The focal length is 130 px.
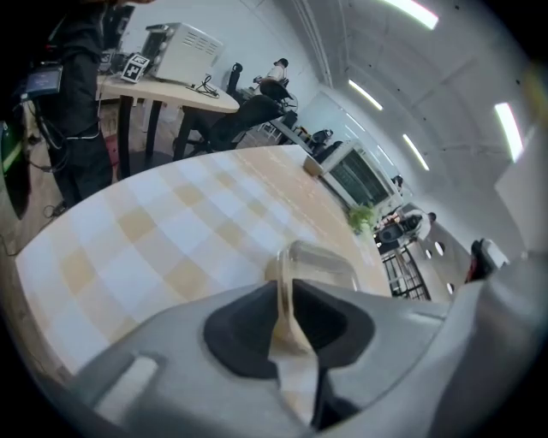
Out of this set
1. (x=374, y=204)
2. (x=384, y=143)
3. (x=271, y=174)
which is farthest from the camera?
(x=384, y=143)

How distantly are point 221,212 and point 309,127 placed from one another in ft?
16.916

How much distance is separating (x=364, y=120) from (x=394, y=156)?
5.240ft

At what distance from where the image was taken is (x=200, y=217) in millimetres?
140

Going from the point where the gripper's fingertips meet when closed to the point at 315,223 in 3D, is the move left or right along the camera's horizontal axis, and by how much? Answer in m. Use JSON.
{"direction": "right", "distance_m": 0.083}

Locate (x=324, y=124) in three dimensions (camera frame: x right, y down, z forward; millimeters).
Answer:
(1555, -3249, 3808)

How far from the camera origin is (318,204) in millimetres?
410

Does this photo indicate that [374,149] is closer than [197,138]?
No

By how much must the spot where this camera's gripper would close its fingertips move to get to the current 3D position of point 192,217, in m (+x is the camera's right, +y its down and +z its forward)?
(-0.108, -0.053, 0.023)

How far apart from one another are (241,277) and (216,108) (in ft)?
2.129

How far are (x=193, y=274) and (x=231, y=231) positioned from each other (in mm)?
68

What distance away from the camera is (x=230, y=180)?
0.689ft

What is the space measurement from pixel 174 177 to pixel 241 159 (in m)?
0.162

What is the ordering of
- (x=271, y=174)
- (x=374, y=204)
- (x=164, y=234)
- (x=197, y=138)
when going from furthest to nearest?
1. (x=197, y=138)
2. (x=374, y=204)
3. (x=271, y=174)
4. (x=164, y=234)

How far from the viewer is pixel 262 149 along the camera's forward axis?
385 millimetres

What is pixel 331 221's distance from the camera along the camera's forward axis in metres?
0.403

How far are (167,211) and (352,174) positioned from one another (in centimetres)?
68.7

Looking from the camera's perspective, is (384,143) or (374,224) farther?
(384,143)

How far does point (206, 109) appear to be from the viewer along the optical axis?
0.388 meters

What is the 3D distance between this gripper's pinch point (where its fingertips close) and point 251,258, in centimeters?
6.2

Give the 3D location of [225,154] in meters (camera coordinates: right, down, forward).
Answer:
(-0.111, -0.131, 0.241)

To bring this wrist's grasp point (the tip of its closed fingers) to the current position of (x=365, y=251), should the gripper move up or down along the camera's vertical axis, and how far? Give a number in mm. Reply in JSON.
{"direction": "down", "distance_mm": 86}

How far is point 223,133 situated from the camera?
0.887 metres

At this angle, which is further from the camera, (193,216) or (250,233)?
(250,233)

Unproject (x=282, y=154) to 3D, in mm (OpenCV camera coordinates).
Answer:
(11, -253, 487)

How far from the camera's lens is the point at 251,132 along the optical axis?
2.570 metres

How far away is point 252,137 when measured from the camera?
2394 millimetres
